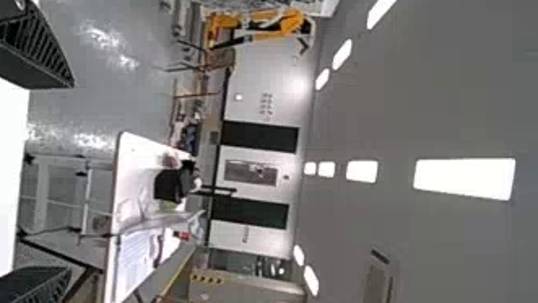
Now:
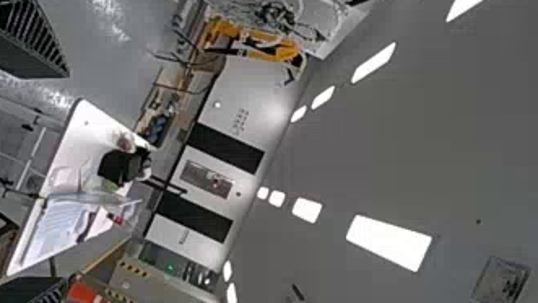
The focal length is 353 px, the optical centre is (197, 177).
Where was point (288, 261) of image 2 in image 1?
[359, 228]
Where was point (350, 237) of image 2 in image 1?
[418, 184]
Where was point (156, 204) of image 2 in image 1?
[209, 211]
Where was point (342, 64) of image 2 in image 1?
[351, 15]
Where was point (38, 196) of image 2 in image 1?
[110, 234]
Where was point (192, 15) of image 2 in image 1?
[189, 20]
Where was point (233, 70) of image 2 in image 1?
[244, 59]
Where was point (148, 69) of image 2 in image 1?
[164, 84]
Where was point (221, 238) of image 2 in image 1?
[283, 225]
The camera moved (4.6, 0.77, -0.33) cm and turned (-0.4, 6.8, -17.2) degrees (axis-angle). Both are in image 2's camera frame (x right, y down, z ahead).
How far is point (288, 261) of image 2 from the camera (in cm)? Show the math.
Match in image 1: (359, 228)
Lens distortion: small
With the camera's turn undone = (359, 228) rotated by (0.4, -6.8, 17.2) degrees = (291, 261)
Disparity in x = 291 - 288 = 3 px, too small to triangulate
Estimated depth ≈ 496.2 cm
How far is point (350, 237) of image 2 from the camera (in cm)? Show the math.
Match in image 1: (418, 184)
Lens distortion: small
With the camera's turn undone = (418, 184) rotated by (0.4, -6.8, 17.2) degrees = (353, 236)
Disparity in x = 353 - 350 = 3 px, too small to triangulate
Estimated depth ≈ 350.9 cm
